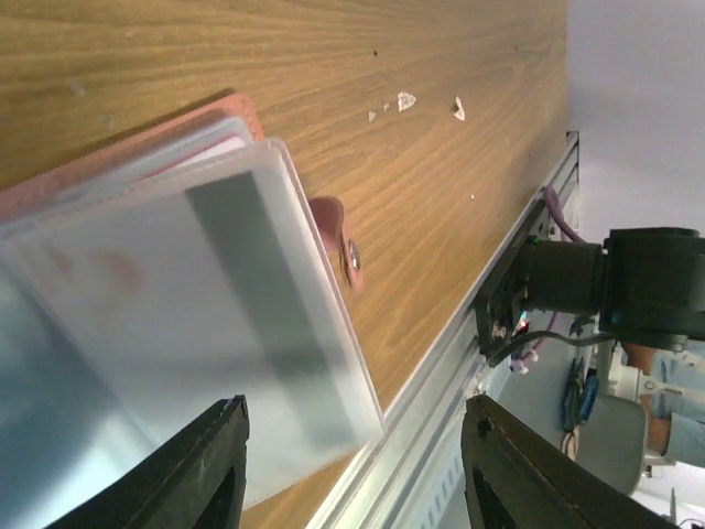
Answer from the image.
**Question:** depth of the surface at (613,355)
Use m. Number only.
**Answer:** 1.268

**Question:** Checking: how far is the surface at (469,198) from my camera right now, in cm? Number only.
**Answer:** 29.3

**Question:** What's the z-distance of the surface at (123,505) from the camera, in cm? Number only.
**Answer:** 5.5

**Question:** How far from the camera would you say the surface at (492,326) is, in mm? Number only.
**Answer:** 331

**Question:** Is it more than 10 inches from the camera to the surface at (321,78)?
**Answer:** no

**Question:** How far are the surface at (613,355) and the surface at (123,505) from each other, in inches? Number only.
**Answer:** 58.0

